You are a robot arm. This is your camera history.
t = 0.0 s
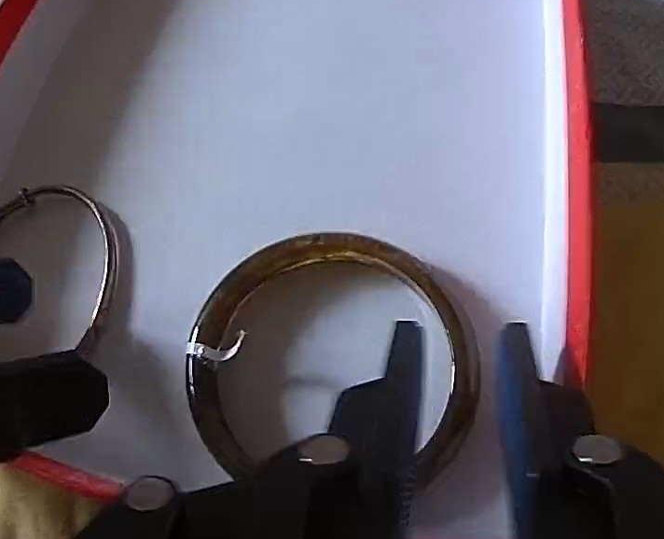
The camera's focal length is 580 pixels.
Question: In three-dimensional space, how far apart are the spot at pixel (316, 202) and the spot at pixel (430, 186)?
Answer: 3.4 cm

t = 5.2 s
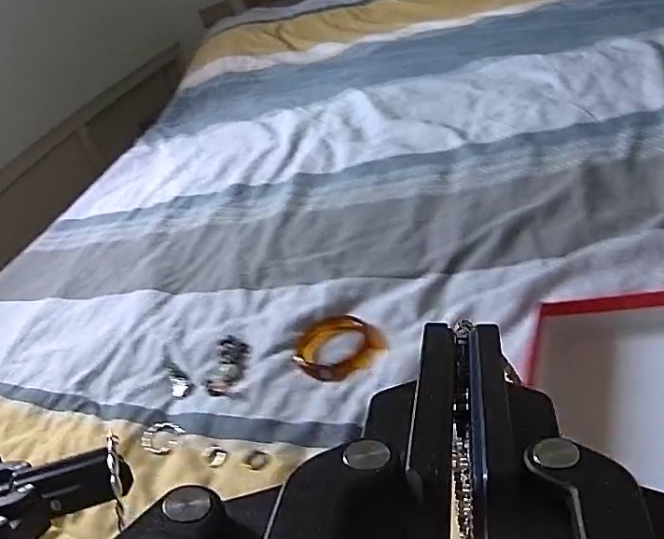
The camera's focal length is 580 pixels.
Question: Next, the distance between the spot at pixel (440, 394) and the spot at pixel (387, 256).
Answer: 52.3 cm

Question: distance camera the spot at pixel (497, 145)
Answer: 71.6 cm

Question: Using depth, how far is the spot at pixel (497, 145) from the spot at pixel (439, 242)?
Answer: 20.2 cm

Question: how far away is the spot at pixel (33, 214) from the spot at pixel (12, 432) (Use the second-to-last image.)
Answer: 10.9 cm

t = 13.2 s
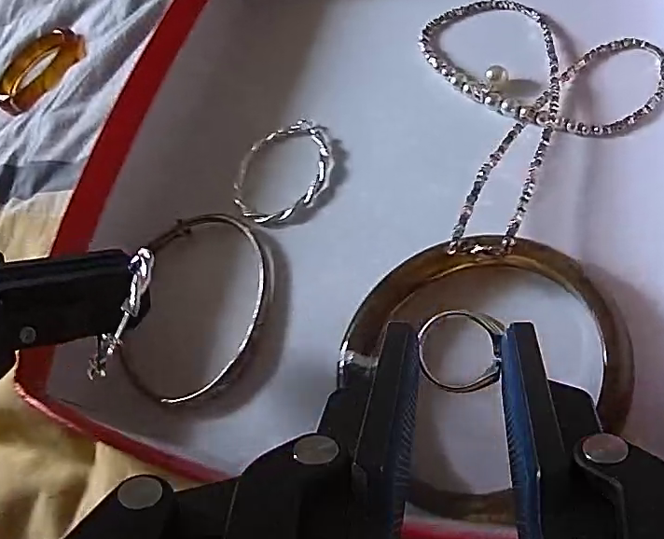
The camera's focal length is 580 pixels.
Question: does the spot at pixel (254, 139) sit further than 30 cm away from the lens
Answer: No

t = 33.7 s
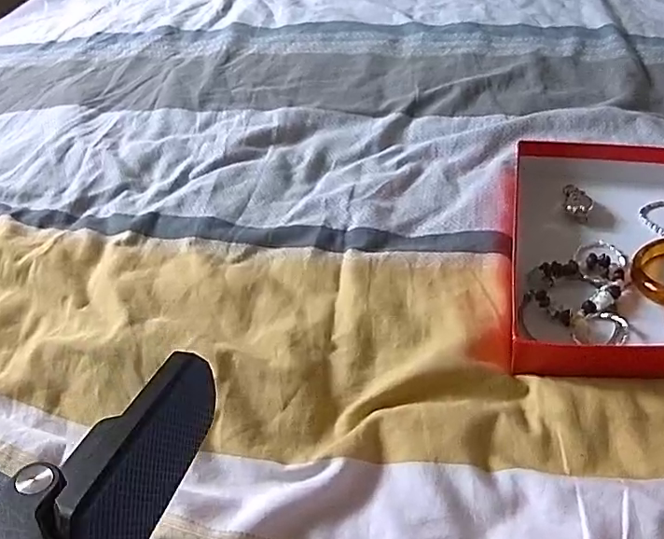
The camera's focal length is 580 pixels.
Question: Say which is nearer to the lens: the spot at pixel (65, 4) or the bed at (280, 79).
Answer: The bed at (280, 79)

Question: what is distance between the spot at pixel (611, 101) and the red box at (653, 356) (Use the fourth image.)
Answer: 33.3 cm

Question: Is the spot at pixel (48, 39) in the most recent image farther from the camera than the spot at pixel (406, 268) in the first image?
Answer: Yes

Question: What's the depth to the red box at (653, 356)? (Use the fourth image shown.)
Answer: 29.9 cm

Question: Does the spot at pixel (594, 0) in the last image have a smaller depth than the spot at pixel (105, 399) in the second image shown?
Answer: No

